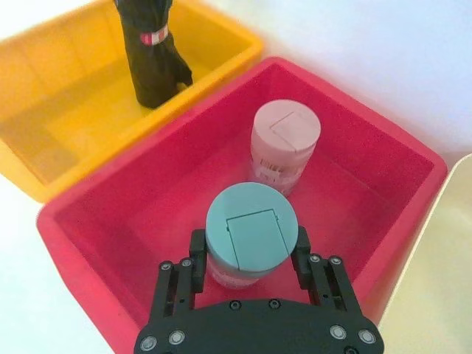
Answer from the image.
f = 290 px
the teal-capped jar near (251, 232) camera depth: 149 mm
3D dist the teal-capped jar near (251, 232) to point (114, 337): 87 mm
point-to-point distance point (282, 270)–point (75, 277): 148 mm
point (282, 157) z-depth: 203 mm
